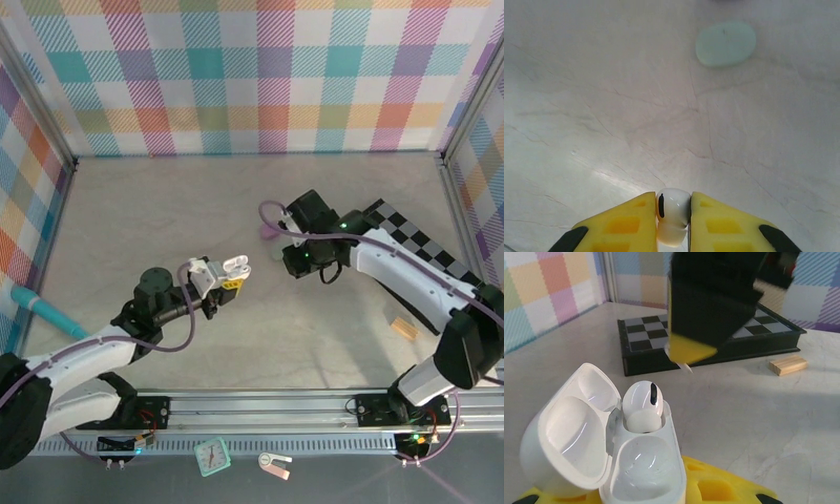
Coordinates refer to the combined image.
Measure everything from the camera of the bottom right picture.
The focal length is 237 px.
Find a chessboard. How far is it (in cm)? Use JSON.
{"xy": [769, 335], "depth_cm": 44.7}
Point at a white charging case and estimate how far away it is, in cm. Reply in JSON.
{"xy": [646, 477], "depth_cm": 6.0}
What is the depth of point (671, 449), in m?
0.068
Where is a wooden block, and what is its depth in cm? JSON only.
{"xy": [788, 364], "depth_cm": 41.3}
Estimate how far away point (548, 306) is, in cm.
66.1
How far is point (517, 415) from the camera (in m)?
0.379
